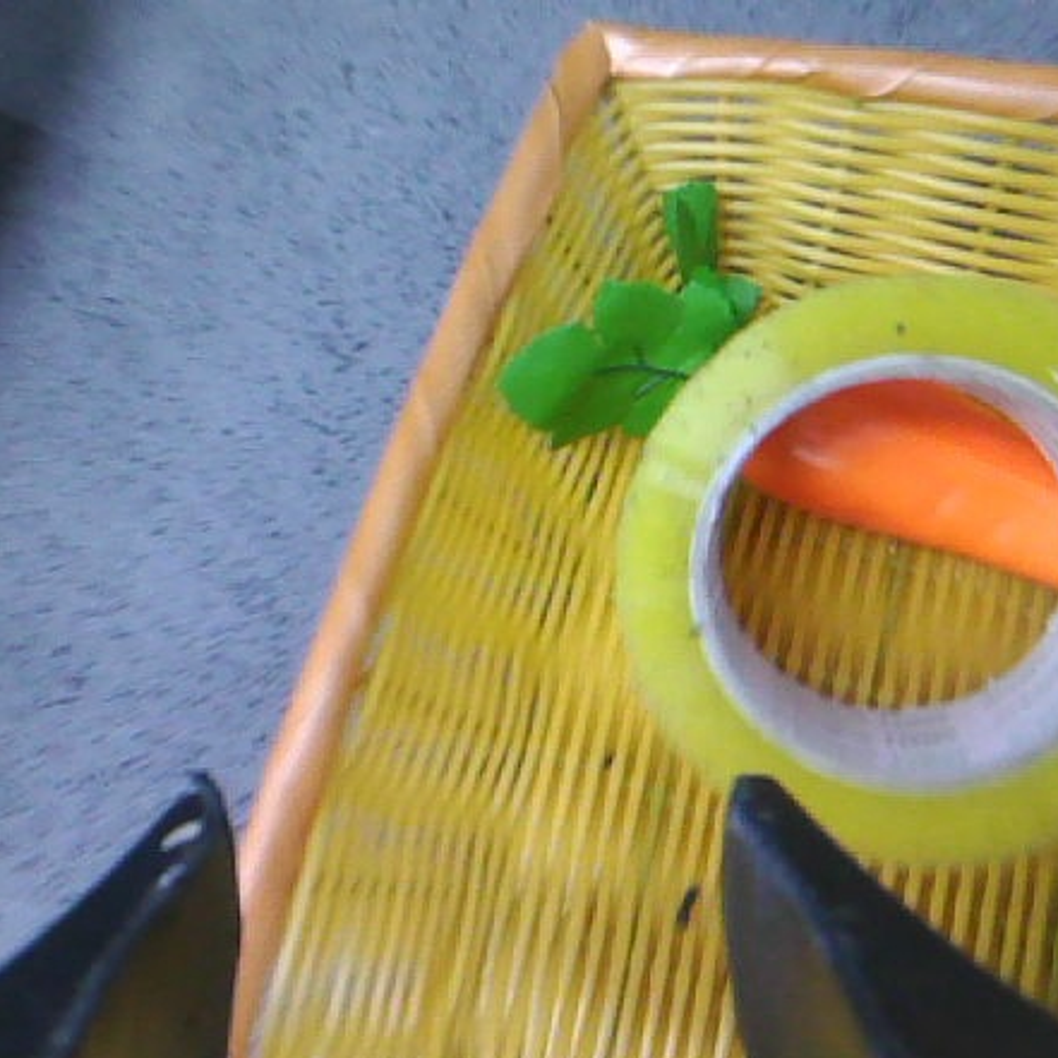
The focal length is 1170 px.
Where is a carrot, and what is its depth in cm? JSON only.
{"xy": [917, 461], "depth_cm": 26.6}
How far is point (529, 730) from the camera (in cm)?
28.9
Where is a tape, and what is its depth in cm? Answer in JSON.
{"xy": [1001, 768], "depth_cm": 22.6}
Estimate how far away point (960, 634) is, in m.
0.286
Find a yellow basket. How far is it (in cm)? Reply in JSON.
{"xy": [485, 965], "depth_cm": 27.1}
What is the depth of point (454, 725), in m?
0.273
